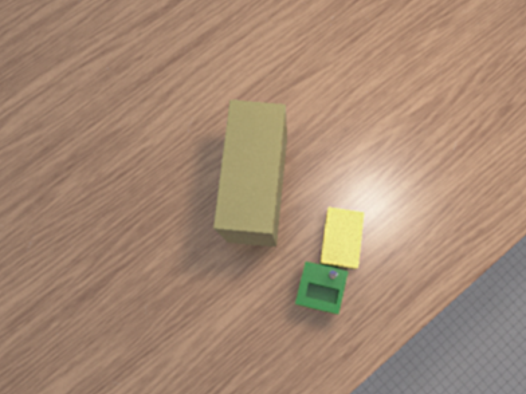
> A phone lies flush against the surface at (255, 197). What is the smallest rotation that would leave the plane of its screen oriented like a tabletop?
0°
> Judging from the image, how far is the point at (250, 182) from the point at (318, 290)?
22.2cm
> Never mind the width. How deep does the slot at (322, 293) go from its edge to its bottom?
2.7cm
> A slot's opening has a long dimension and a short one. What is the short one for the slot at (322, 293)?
2.5cm
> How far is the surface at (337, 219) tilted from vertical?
90°
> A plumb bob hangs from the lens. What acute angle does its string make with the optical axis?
15°
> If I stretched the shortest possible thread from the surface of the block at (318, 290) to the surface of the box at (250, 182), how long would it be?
6.0cm
